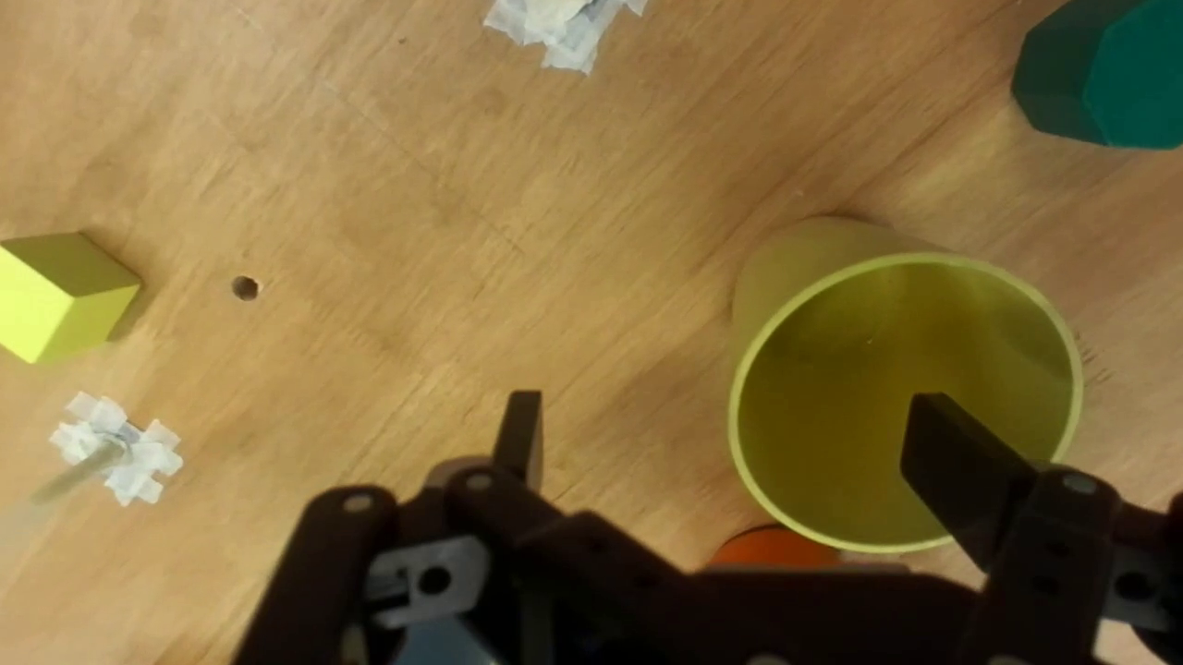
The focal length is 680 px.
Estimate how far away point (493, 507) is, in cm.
10.8
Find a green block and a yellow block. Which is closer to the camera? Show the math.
Green block: at (1133, 78), depth ≈ 16.5 cm
Yellow block: at (65, 304), depth ≈ 22.1 cm
Compare the depths: 16.5 < 22.1
Closer to the camera: green block
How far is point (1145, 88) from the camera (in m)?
0.165
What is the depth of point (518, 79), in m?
0.211
